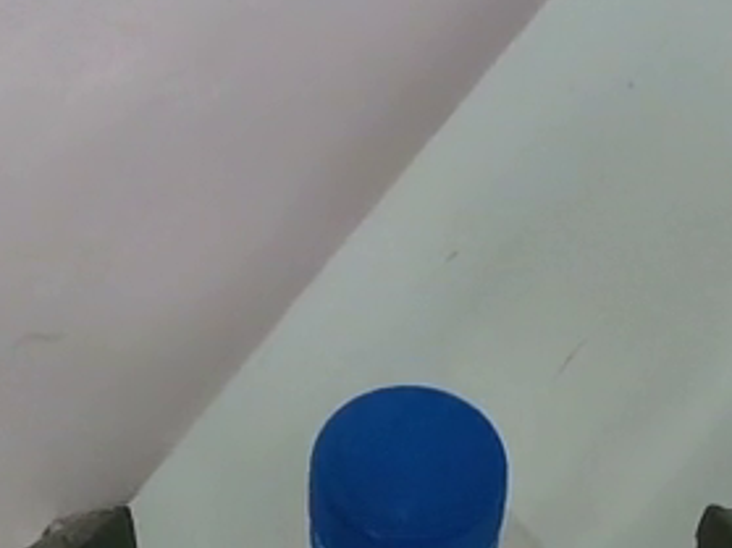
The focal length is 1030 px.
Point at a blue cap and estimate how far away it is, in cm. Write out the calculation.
Location: (405, 462)
Opposite edges: (310, 502), (505, 502)
Span in the image = 505 - 310 = 195 px
Physical span ≈ 3.0 cm
Distance = focal length × physical span / span in the image = 1030 × 3.0 / 195 = 15.8 cm
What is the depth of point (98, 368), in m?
0.81
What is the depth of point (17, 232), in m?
0.72
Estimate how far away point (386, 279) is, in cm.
75.9
